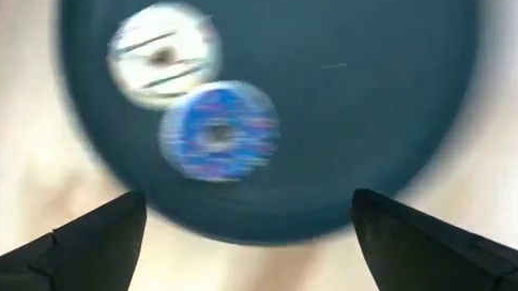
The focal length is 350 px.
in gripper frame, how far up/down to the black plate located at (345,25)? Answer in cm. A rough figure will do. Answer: 5 cm up
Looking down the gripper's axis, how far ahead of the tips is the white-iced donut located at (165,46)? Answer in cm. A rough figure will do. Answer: around 6 cm
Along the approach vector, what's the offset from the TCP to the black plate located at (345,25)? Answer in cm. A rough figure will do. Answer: around 7 cm
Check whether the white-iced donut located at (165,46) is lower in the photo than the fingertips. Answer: no
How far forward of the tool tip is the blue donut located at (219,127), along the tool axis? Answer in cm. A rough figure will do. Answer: around 5 cm
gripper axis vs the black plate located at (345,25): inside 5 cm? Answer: no
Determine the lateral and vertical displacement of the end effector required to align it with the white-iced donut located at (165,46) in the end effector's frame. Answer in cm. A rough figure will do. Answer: 3 cm left, 5 cm up
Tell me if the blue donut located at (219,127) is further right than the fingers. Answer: no
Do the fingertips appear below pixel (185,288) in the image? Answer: no
